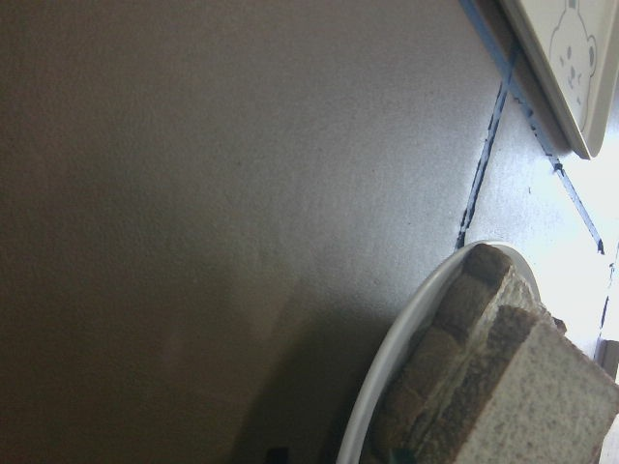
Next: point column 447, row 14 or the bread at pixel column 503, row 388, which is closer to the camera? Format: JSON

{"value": "bread at pixel column 503, row 388"}

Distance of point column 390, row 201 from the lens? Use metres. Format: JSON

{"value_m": 0.204}

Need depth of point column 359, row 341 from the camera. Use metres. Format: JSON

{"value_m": 0.199}

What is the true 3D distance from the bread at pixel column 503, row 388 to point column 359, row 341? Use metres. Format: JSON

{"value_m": 0.061}

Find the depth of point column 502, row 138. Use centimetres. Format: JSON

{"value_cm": 27.9}

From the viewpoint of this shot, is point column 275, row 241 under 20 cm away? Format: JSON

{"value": true}

